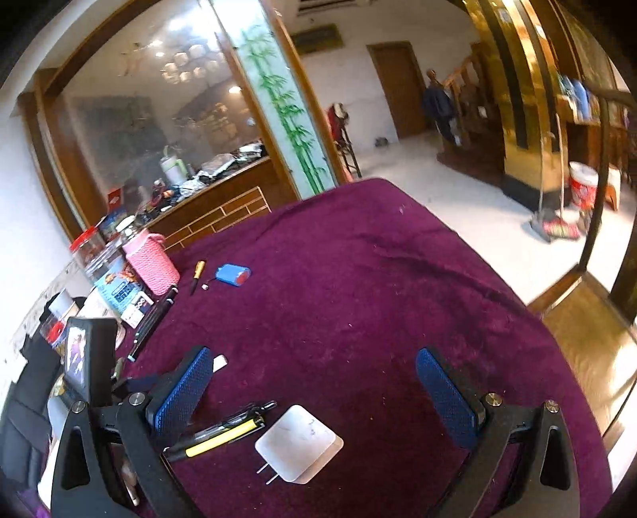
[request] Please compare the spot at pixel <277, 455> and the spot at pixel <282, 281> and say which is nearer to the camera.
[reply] the spot at pixel <277, 455>
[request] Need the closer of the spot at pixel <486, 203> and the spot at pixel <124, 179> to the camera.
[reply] the spot at pixel <124, 179>
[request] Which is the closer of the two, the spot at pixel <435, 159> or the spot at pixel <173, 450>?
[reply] the spot at pixel <173, 450>
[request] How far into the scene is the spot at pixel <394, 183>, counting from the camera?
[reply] 2421 mm
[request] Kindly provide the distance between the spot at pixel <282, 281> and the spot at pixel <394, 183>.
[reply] 2474 mm
